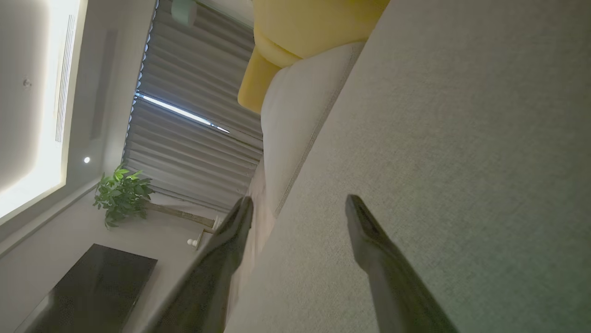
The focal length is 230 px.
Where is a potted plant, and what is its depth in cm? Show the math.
Position in the image: (120, 194)
Opposite edges: (102, 208), (150, 180)
Size in the image = √((150 − 102)² + (208 − 180)²) = 56 px
Real size ≈ 70.3 cm
Distance from the camera = focal length × real size / size in the image = 230 × 70.3 / 56 = 288.7 cm
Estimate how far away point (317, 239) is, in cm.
26.9
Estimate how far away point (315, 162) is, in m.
0.377
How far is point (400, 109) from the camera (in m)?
0.217
